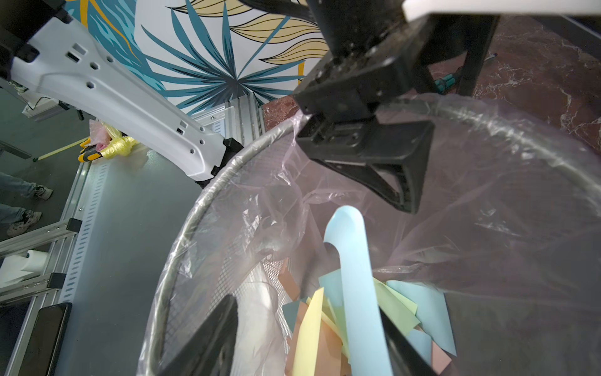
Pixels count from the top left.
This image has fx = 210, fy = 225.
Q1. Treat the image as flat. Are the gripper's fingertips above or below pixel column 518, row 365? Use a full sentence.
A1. In the image, the gripper's fingertips are above pixel column 518, row 365.

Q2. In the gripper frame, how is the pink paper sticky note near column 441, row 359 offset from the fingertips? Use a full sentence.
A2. Using the gripper's own axes, the move from the fingertips to the pink paper sticky note near column 441, row 359 is 5.4 inches to the right, 5.4 inches down and 1.8 inches forward.

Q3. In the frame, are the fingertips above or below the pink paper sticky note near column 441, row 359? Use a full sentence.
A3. In the frame, the fingertips are above the pink paper sticky note near column 441, row 359.

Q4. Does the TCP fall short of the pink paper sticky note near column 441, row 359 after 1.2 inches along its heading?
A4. yes

